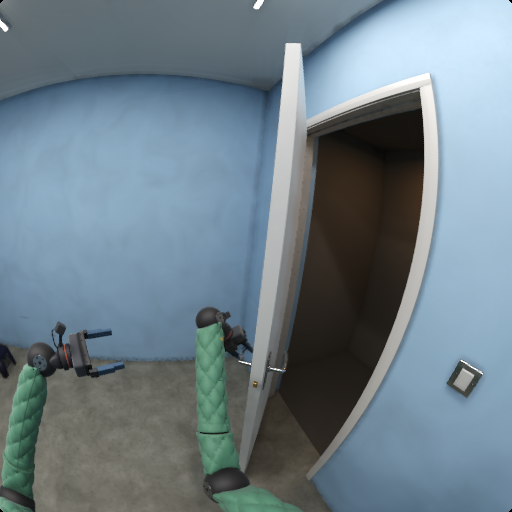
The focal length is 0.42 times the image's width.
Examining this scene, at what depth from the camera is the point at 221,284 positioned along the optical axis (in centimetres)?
185.5

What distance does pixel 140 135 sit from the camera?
1316 mm

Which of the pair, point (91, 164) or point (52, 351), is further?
point (91, 164)

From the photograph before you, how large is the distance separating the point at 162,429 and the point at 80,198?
1837 millimetres

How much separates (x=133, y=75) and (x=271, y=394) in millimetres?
2925

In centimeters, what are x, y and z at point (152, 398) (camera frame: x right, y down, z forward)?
(-84.4, 116.1, 136.0)

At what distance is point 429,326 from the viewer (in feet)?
1.501

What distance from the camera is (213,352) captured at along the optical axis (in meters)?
0.544

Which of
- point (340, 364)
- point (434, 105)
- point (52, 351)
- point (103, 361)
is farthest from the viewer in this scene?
point (340, 364)

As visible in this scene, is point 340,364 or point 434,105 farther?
point 340,364

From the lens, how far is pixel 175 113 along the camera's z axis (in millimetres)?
1359

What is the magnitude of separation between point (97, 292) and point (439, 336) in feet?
7.010

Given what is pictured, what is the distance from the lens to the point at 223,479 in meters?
0.305

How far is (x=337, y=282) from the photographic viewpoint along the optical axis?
1946 millimetres

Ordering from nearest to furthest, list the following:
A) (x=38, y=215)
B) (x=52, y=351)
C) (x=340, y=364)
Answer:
1. (x=52, y=351)
2. (x=38, y=215)
3. (x=340, y=364)

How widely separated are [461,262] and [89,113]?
2294 mm

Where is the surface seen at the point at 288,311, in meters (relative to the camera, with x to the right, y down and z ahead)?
(0.215, 0.366, 1.390)

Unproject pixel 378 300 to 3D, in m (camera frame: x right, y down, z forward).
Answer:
(1.267, 0.460, 1.966)

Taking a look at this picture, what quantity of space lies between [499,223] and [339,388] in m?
1.957

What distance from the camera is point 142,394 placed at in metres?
1.370

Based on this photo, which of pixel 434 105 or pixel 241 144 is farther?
pixel 241 144

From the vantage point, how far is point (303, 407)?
1474mm

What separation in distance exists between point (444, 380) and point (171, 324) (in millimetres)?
1930
